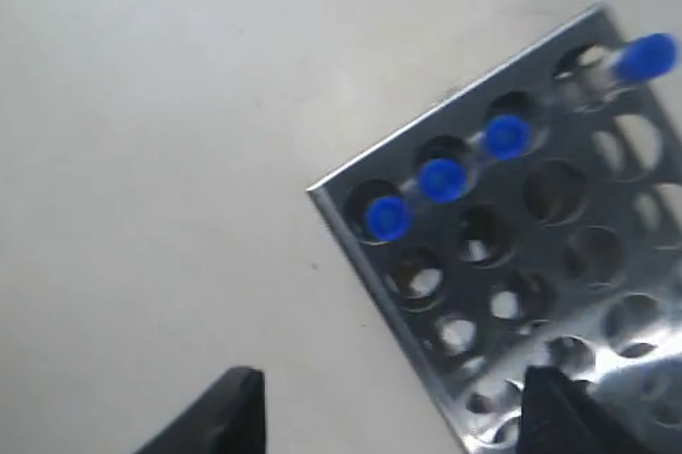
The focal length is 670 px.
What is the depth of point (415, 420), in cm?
30.5
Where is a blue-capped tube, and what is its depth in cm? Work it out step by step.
Position in the image: (441, 180)
Edges: (416, 180), (465, 180)
Size in pixels = 465 - 416 = 49 px
Actual size ≈ 1.4 cm
Depth = focal length · actual size / size in pixels = 670 · 1.4 / 49 = 19.1 cm
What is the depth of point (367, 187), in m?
0.219
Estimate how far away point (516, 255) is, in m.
0.219
